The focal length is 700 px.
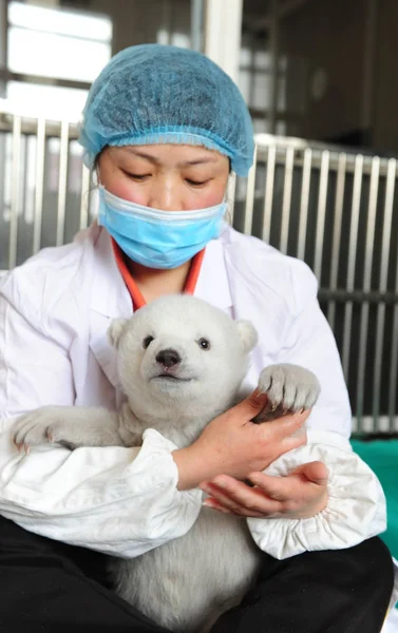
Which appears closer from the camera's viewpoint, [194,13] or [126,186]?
[126,186]

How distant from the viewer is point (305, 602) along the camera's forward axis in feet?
2.67

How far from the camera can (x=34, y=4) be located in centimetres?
275

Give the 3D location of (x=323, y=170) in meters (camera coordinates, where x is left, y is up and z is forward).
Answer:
(-0.36, 0.42, 2.01)

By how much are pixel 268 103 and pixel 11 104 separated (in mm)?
2203

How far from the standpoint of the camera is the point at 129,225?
1.01m

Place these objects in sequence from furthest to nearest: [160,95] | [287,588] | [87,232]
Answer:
1. [87,232]
2. [160,95]
3. [287,588]

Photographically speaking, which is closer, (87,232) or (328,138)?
(87,232)

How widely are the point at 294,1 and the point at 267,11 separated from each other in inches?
7.0

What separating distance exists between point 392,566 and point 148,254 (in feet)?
1.77

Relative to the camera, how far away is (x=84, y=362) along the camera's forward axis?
1042mm

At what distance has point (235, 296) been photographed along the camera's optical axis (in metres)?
1.11

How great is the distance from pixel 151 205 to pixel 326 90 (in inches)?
120

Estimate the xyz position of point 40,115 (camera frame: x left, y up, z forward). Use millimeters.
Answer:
(388, 493, 1720)

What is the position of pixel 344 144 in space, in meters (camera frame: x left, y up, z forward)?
(-0.75, 0.89, 3.63)

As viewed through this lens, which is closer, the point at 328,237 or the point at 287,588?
the point at 287,588

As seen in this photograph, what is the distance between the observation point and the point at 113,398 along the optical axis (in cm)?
107

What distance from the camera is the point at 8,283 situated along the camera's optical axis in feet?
3.43

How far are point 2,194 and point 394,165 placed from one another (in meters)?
1.14

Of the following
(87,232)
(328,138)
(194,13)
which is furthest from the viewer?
(328,138)

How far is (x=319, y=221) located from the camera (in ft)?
6.73

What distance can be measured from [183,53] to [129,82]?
10cm

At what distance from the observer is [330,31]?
147 inches
